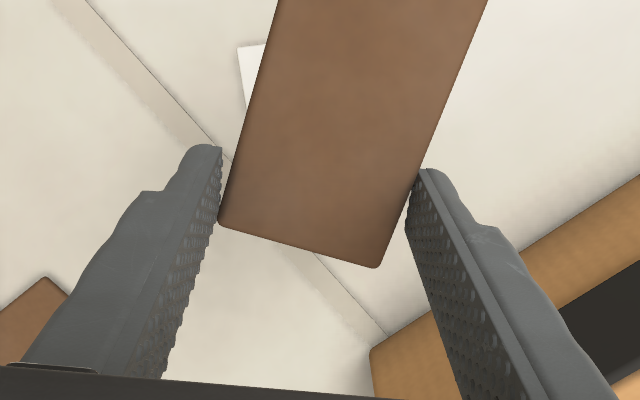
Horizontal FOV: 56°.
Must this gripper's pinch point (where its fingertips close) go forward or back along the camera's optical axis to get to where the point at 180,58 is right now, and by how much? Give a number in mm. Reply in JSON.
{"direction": "forward", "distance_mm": 144}

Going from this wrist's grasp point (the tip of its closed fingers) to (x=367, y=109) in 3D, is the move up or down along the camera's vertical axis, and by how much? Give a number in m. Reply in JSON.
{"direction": "up", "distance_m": 0.025}

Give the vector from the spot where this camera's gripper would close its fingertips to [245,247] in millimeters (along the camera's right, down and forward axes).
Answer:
(-48, 35, 192)

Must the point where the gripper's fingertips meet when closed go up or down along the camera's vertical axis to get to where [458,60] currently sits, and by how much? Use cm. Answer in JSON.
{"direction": "up", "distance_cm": 3.9}

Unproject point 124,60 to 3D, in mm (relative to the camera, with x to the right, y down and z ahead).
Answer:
(-114, -81, 350)

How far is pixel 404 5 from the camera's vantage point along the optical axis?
17.8 cm

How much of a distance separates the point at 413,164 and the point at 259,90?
0.181ft

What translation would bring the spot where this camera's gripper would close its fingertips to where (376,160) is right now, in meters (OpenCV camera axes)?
(0.020, -0.009, -0.012)

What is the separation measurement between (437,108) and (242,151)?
0.209 feet

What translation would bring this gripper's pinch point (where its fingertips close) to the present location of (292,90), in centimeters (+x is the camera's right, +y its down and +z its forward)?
(-0.7, -3.0, -2.1)

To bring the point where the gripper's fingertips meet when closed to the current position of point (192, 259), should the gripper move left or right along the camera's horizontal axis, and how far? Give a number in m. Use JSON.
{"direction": "left", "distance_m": 0.031}

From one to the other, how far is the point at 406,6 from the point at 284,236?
8.4cm

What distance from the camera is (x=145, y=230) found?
13.7cm

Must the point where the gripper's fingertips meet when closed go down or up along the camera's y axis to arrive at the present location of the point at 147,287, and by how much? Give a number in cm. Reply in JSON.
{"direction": "down", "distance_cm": 2.1}

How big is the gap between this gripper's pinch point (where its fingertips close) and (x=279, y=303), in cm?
22.4

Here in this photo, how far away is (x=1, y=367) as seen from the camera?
7.5 centimetres

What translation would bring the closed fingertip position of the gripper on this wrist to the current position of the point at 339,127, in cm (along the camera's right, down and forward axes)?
(0.8, -1.9, -1.7)

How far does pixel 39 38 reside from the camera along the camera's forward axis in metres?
0.35

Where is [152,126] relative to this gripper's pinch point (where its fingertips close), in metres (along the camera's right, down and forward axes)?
(-0.101, -0.041, 0.159)

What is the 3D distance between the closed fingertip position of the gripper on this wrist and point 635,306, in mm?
188
